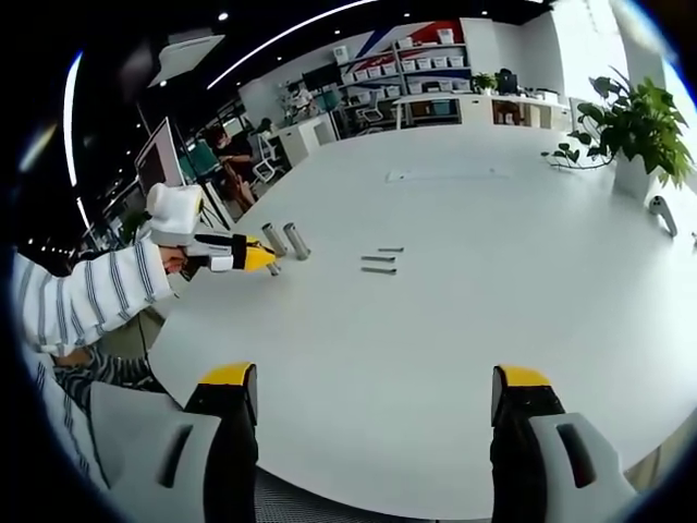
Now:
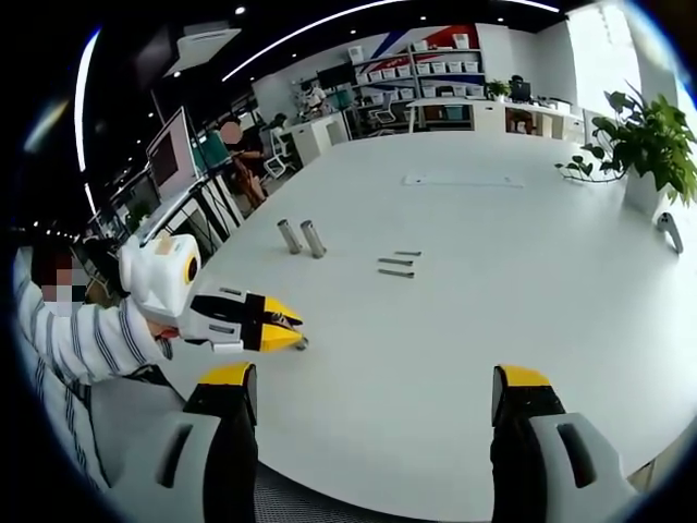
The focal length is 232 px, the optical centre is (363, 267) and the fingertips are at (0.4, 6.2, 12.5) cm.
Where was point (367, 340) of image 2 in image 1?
[353, 339]
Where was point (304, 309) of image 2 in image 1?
[291, 313]
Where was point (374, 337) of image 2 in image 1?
[359, 336]
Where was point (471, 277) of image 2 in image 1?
[455, 270]
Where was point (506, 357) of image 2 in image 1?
[499, 353]
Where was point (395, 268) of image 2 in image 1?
[378, 266]
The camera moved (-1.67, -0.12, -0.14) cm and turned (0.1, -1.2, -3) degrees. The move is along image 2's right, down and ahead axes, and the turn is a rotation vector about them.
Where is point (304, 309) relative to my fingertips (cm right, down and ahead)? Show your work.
In image 1: (291, 313)
Lens distortion: too large to triangulate
Depth ≈ 30.9 cm
Right of the camera ≈ -8.1 cm
Down from the camera ≈ 5.8 cm
Offset = (right, down, depth) - fingertips = (-8.1, 5.8, 30.9) - (0.4, 6.2, 12.5) = (-8.5, -0.4, 18.4) cm
Between the fingers? no
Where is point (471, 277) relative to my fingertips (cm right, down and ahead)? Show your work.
In image 1: (455, 270)
Lens distortion: too large to triangulate
Depth ≈ 28.0 cm
Right of the camera ≈ 14.0 cm
Down from the camera ≈ 1.2 cm
Offset = (right, down, depth) - fingertips = (14.0, 1.2, 28.0) - (0.4, 6.2, 12.5) = (13.6, -5.0, 15.5) cm
Between the fingers? no
